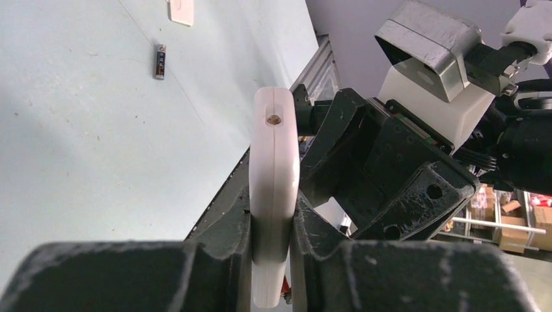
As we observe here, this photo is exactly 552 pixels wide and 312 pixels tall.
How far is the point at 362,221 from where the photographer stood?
21.1 centimetres

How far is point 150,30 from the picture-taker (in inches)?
13.18

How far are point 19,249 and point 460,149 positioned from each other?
366mm

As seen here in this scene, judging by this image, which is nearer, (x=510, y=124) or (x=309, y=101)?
(x=510, y=124)

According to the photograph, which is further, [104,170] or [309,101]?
[309,101]

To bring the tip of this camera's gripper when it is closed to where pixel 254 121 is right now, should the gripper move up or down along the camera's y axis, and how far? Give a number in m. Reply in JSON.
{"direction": "up", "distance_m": 0.032}

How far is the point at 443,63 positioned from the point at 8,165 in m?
0.324

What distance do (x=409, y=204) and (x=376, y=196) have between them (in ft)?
0.134

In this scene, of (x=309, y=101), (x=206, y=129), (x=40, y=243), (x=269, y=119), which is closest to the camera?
(x=269, y=119)

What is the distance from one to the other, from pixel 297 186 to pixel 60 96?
27.9 centimetres

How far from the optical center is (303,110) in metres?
0.560

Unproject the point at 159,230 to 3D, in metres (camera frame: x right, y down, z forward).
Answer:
(-0.153, 0.095, 0.358)

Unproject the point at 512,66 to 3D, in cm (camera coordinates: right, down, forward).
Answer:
(10.5, -4.0, 12.4)

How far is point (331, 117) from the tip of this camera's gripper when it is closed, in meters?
0.072

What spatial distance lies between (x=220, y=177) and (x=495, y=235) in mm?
3907

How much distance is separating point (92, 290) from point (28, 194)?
0.295 meters

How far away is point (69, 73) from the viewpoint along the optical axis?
0.268 meters

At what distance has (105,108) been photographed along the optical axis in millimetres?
297

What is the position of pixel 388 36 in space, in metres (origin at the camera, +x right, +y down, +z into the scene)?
(0.053, -0.058, 0.135)

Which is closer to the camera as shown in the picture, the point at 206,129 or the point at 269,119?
the point at 269,119

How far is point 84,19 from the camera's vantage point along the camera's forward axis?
275 mm

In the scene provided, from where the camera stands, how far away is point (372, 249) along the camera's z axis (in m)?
0.034

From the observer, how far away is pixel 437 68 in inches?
4.75

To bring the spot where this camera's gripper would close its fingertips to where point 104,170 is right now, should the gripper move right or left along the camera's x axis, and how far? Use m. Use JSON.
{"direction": "left", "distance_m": 0.185}

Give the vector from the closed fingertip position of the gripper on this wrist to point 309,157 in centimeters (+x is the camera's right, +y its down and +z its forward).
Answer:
(2.4, -1.8, 4.8)

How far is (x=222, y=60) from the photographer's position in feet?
1.437

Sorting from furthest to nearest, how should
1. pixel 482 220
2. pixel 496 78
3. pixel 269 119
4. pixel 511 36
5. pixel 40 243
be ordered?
pixel 482 220 > pixel 40 243 > pixel 511 36 > pixel 496 78 > pixel 269 119
